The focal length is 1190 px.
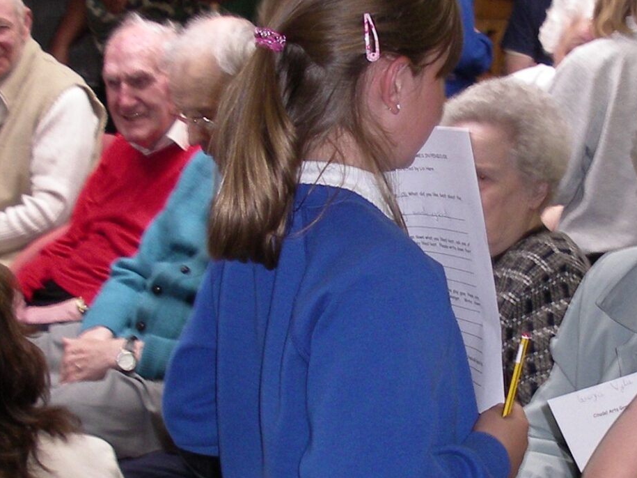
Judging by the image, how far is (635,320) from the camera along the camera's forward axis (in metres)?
1.82

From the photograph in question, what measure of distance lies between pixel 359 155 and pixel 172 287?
1418mm

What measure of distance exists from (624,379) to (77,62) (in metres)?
2.92

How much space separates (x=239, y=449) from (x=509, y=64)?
3.60 m

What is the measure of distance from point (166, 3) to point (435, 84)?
2398 mm

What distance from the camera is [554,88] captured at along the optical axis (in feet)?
9.91

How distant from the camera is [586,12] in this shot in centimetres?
345

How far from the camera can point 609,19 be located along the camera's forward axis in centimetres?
299

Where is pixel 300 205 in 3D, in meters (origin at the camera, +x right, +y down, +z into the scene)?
(-0.02, -0.03, 1.16)

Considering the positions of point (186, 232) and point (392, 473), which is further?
point (186, 232)

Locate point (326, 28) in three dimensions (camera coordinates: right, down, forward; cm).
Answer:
(1, -20, 116)

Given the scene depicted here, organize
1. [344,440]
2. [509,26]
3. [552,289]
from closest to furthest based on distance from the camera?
[344,440], [552,289], [509,26]

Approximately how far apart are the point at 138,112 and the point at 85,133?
0.51 metres

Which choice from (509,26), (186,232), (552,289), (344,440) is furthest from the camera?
(509,26)

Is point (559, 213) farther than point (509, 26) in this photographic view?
No

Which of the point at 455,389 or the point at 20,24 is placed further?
the point at 20,24

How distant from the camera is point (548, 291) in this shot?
213 centimetres

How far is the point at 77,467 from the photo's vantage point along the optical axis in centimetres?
179

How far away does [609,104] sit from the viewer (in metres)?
2.91

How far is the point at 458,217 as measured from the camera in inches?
56.1

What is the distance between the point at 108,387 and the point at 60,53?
163cm

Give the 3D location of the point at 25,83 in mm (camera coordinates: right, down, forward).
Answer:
(-781, -419, 3302)

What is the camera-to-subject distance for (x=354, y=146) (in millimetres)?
1187
